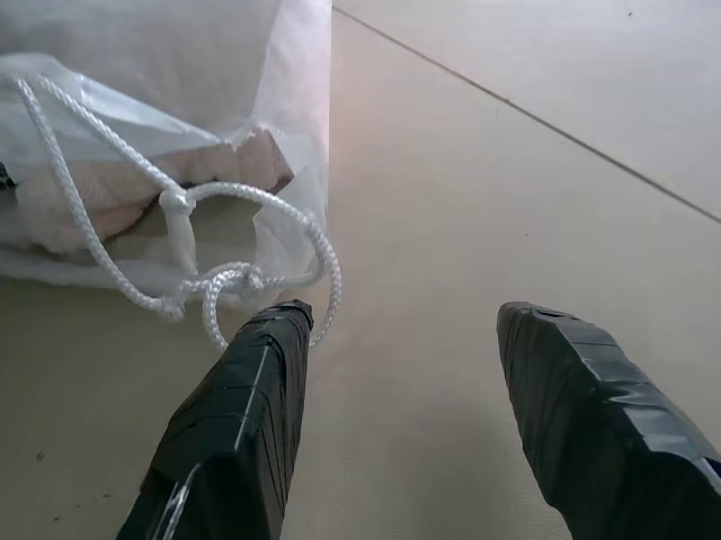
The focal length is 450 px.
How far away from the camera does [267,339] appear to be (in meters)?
0.074

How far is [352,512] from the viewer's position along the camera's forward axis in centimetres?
9.4

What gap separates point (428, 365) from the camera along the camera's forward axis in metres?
0.113

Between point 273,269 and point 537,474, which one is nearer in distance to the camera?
point 537,474

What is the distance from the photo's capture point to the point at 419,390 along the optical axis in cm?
10.9

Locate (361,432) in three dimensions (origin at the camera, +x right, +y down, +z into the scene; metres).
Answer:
(0.001, 0.038, 0.105)

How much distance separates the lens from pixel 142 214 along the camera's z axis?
0.139 meters

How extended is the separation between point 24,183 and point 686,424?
153 mm

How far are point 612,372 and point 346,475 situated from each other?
0.201ft

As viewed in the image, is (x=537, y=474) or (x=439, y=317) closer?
(x=537, y=474)

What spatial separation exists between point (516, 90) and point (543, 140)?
1.31 inches

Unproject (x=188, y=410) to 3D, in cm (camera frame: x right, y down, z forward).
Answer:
(-2.3, 1.9, 6.1)

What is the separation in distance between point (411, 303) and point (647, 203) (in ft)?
0.292

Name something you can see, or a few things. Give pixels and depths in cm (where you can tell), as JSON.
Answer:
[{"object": "thin white cords", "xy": [204, 282]}, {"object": "pale beige-pink terry towel", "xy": [114, 197], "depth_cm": 12.5}]

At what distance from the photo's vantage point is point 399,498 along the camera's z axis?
93mm

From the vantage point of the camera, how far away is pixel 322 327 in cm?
12.1

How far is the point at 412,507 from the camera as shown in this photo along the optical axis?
9.1 centimetres

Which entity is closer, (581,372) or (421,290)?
(581,372)
